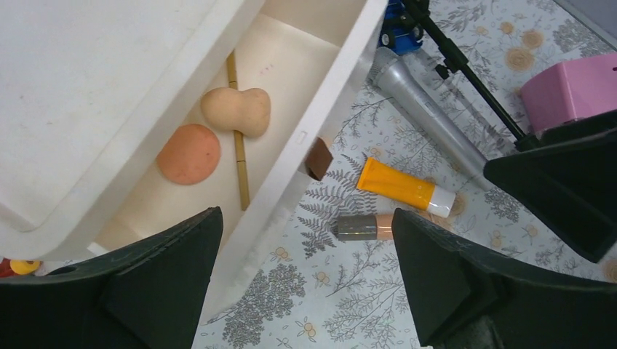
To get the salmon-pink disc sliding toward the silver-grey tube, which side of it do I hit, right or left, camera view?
Left.

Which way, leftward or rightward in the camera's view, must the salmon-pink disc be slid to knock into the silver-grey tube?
Rightward.

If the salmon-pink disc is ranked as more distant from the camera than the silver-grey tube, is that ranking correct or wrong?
Wrong.

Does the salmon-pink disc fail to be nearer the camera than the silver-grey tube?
No.

